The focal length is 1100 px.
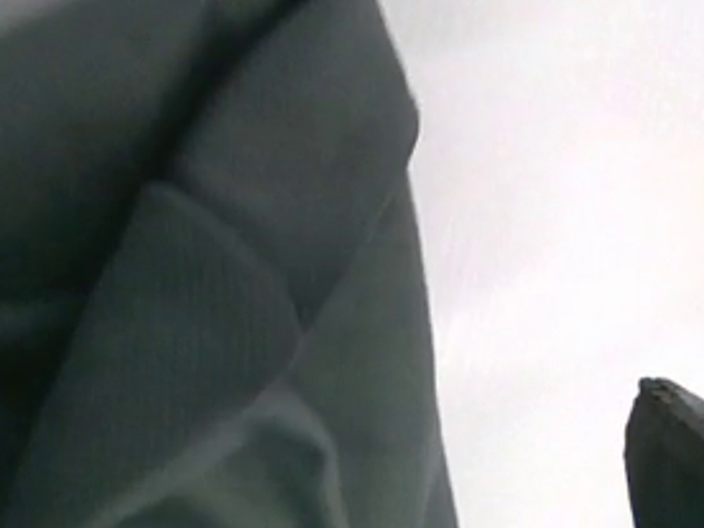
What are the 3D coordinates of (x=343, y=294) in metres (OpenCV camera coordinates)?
(-0.001, 0.005, 0.169)

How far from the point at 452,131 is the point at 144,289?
8.1 cm

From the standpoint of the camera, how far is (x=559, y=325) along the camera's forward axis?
0.252m

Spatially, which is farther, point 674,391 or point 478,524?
point 478,524

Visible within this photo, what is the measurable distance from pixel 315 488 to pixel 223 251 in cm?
5.7

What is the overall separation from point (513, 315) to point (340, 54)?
103 millimetres

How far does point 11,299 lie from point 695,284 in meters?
0.202

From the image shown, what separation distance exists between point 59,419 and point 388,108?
6.3 centimetres

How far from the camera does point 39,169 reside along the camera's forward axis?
0.132m

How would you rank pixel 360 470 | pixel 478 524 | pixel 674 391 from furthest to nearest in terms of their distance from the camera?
pixel 478 524, pixel 360 470, pixel 674 391

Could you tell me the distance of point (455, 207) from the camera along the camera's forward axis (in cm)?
20.9

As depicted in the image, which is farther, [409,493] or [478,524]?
[478,524]

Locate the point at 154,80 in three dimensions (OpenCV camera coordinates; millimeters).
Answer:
(-25, -23, 137)

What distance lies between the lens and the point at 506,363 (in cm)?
24.3

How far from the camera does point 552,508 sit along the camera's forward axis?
287mm

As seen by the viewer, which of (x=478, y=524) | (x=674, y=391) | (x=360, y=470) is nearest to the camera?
(x=674, y=391)

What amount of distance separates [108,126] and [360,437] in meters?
0.077

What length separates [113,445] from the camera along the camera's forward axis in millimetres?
134

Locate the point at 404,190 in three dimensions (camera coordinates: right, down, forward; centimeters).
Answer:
(0.8, -1.2, 17.1)

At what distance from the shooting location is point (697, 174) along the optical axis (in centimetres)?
26.6

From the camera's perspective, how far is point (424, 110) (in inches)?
7.55

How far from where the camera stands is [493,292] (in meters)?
0.229

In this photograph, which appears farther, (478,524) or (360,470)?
(478,524)
